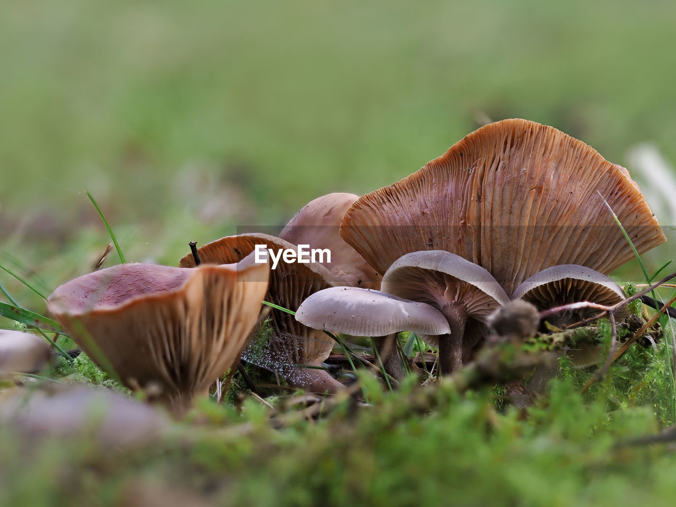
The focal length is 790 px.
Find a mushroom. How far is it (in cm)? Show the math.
Location: (507, 206)
Opposite edges: (345, 214), (646, 203)
Size in pixels = √((646 − 345)² + (214 − 203)²) = 301 px
True size ≈ 8.5 cm
Distance from the camera = focal length × true size ÷ size in pixels = 790 × 8.5 ÷ 301 = 22.3 cm
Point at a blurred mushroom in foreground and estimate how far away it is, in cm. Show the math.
Location: (165, 324)
Opposite edges: (63, 326), (256, 320)
Size in pixels = √((256 − 63)² + (326 − 320)²) = 193 px
True size ≈ 4.7 cm
Distance from the camera = focal length × true size ÷ size in pixels = 790 × 4.7 ÷ 193 = 19.2 cm
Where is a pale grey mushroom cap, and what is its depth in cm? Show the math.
Location: (368, 313)
Opposite edges: (299, 307), (447, 321)
Size in pixels = √((447 − 299)² + (321 − 307)²) = 149 px
True size ≈ 3.9 cm
Distance from the camera = focal length × true size ÷ size in pixels = 790 × 3.9 ÷ 149 = 20.7 cm
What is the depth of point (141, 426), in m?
0.146
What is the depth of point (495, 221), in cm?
22.2
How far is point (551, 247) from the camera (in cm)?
22.4
